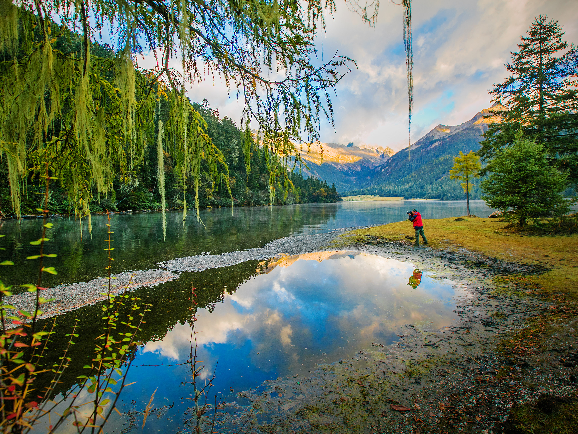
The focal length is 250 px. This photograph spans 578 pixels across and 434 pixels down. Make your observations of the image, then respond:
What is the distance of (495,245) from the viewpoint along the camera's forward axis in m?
13.4

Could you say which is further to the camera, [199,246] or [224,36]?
[199,246]

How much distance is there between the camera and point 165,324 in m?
6.49

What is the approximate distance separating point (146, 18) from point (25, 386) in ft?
12.7

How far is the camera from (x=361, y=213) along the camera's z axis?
52259mm

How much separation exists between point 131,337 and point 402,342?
6.17 m

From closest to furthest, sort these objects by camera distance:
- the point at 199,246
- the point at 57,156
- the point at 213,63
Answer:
the point at 57,156 → the point at 213,63 → the point at 199,246

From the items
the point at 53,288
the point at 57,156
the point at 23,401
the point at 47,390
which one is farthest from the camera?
the point at 53,288

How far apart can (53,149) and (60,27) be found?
142 cm

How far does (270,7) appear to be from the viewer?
9.02 feet

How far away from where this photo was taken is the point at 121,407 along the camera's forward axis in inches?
158

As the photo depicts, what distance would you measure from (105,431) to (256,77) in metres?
5.33

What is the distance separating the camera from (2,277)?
10.1 m

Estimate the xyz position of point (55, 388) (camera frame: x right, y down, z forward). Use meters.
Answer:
(-4.27, 3.13, 4.52)

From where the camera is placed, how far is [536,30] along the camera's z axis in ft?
62.8

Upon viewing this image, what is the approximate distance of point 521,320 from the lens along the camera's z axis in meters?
5.97

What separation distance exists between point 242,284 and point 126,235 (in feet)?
55.0

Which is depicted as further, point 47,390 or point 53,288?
point 53,288

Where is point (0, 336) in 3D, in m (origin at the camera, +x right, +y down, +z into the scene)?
(-2.08, 0.86, 1.79)

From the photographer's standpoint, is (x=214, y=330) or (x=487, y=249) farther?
(x=487, y=249)

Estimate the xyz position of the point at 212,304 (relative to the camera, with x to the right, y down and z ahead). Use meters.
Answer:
(-2.43, 2.76, 7.86)

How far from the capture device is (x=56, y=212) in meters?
32.8

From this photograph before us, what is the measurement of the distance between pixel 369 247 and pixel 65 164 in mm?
15597
